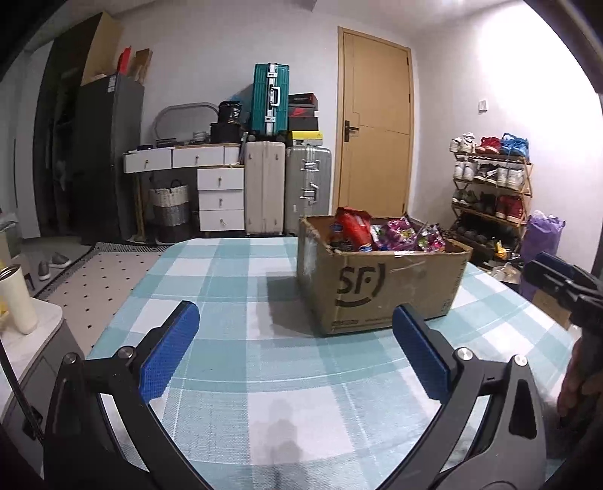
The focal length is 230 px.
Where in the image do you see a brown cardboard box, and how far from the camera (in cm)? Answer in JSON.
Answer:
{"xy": [381, 287], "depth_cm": 23.6}

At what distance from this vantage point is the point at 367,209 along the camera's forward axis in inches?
98.73

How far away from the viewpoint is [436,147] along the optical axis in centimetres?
205.7

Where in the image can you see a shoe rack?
(490, 189)

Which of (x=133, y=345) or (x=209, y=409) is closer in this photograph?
(x=209, y=409)

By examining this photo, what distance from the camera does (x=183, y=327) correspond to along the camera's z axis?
0.09 metres

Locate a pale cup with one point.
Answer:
(15, 302)

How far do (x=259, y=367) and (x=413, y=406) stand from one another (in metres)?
0.16

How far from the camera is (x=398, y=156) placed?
7.790ft

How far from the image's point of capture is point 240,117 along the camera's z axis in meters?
1.67

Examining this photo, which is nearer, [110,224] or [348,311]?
[348,311]

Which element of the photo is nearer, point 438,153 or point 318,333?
point 318,333

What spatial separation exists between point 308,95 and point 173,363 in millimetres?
2057

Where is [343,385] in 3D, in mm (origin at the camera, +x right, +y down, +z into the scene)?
(47, 142, 185)

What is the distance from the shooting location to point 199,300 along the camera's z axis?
30.7 cm

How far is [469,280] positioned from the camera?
0.38 meters

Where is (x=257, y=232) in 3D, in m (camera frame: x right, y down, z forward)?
(-0.299, -0.031, 1.822)

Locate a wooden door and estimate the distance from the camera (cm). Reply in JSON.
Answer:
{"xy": [375, 128], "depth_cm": 222.0}

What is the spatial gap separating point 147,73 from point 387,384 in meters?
2.76

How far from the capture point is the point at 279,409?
159 mm

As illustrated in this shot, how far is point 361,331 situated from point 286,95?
5.840 ft
